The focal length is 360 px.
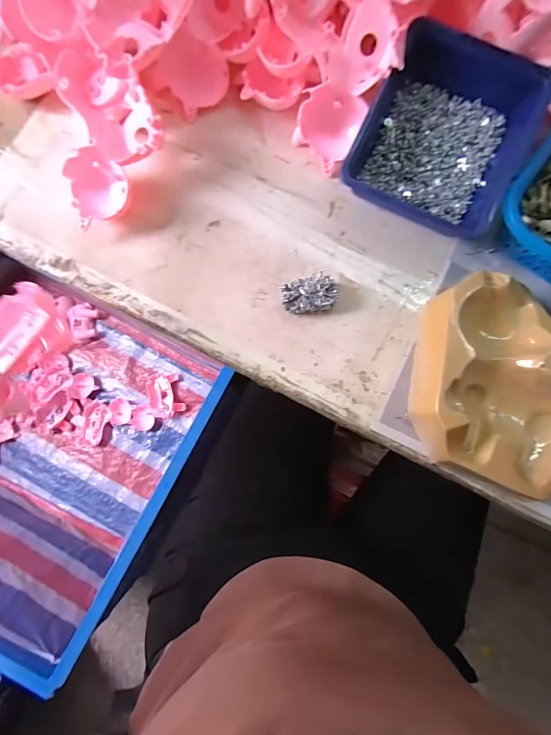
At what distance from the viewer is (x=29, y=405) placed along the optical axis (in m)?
0.964

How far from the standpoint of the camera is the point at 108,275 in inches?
14.30

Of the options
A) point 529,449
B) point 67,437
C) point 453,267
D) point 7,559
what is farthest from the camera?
point 67,437

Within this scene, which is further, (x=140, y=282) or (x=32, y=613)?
(x=32, y=613)

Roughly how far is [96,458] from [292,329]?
876mm

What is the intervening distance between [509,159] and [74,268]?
0.439 metres

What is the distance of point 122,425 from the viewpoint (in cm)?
101.4

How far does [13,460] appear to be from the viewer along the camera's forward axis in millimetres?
1005

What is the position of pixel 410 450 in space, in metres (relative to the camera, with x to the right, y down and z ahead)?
(0.130, 0.080, 0.344)

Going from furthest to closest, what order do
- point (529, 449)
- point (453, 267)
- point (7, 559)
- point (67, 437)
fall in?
point (67, 437)
point (7, 559)
point (453, 267)
point (529, 449)

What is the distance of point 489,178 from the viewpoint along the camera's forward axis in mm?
351

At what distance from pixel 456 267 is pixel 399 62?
0.630 feet

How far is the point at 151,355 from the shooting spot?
1.052 m

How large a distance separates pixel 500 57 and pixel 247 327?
335 millimetres

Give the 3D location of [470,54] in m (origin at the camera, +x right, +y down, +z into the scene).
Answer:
(0.180, -0.290, 0.331)

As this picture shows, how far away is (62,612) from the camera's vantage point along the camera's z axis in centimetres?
69.4

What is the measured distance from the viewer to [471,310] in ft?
1.049

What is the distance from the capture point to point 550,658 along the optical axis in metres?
0.935

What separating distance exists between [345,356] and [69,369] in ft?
3.027

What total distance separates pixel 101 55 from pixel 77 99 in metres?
0.049

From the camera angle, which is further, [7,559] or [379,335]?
[7,559]

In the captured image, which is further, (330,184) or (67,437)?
(67,437)

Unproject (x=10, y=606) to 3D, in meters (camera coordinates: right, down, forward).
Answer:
(-0.476, 0.430, 0.641)
